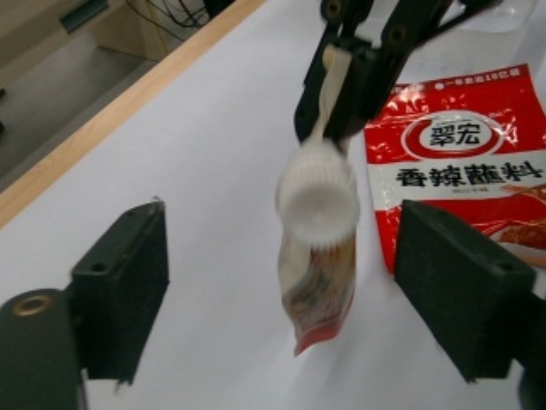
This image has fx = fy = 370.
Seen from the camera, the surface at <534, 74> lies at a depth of 39.9cm.
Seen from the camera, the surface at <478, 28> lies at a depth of 45.3cm.
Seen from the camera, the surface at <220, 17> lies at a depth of 64.3cm.
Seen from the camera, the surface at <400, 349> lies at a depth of 25.8cm.
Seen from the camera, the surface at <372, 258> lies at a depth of 30.2cm.
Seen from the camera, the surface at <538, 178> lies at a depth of 30.8cm.
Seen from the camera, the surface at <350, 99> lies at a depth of 13.3cm.
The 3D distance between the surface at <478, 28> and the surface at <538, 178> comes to 23.9cm.
